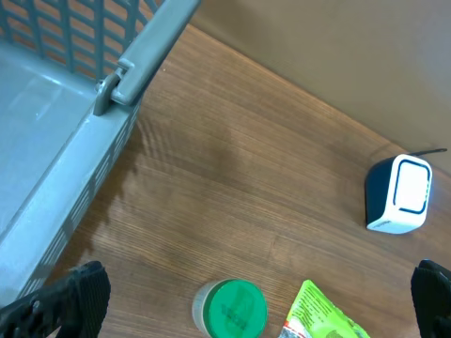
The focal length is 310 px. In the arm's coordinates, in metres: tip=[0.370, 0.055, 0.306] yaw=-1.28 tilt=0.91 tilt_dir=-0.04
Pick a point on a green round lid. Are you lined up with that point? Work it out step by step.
Green round lid: at (235, 309)
Where the gripper would land if lowered straight down: (157, 287)
Error right in the image ~ 0.074 m
Error up in the image ~ -0.020 m
Image right, in the arm's axes = (cos(yaw), sin(yaw)) = (cos(-1.28), sin(-1.28)) = (0.287, -0.958)
Image up, in the arm's axes = (-sin(yaw), cos(yaw)) = (0.958, 0.287)
Move = error right * image right + error up * image up = 0.074 * (0.287, -0.958) + (-0.020) * (0.958, 0.287) = (0.002, -0.077) m
Goal = tip + move = (0.370, 0.055) + (0.002, -0.077) = (0.372, -0.022) m
Distance to move = sqrt(0.002**2 + (-0.077)**2) = 0.077 m
Lined up (within 0.02 m)? 0.077 >= 0.02, so no
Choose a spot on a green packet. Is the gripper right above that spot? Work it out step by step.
Green packet: at (316, 319)
Where the gripper would land if lowered straight down: (157, 287)
Error right in the image ~ 0.211 m
Error up in the image ~ -0.037 m
Image right, in the arm's axes = (cos(yaw), sin(yaw)) = (cos(-1.28), sin(-1.28)) = (0.287, -0.958)
Image up, in the arm's axes = (-sin(yaw), cos(yaw)) = (0.958, 0.287)
Move = error right * image right + error up * image up = 0.211 * (0.287, -0.958) + (-0.037) * (0.958, 0.287) = (0.025, -0.213) m
Goal = tip + move = (0.370, 0.055) + (0.025, -0.213) = (0.395, -0.158) m
Distance to move = sqrt(0.025**2 + (-0.213)**2) = 0.214 m
Lined up (within 0.02 m)? 0.214 >= 0.02, so no
